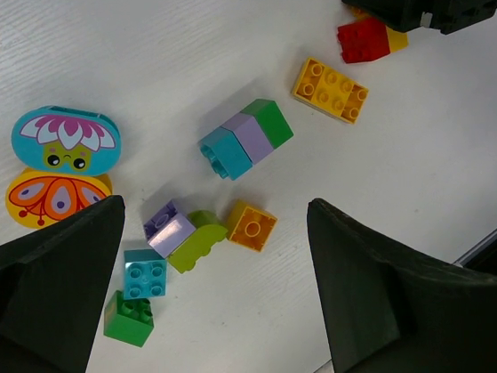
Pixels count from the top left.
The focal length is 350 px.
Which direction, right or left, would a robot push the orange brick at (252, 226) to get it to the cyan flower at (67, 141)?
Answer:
left
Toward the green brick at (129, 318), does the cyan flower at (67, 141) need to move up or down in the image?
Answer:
down
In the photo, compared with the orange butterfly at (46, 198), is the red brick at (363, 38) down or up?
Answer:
up
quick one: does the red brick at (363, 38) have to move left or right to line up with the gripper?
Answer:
left
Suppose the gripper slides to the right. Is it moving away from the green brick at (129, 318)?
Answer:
yep
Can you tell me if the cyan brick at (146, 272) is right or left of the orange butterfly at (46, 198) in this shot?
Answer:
right
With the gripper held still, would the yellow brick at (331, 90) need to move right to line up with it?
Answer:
nope
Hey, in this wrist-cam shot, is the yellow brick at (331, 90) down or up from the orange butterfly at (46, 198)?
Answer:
up
